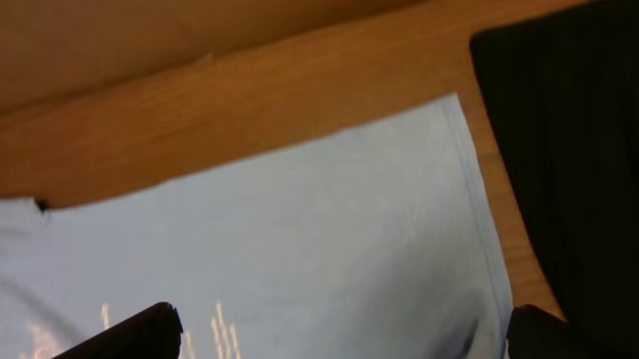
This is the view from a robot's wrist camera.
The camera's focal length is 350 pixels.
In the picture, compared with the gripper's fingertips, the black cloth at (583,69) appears higher.
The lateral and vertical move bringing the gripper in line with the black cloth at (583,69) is 212mm to the right and 43mm up.
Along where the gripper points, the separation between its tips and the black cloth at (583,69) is 257mm.
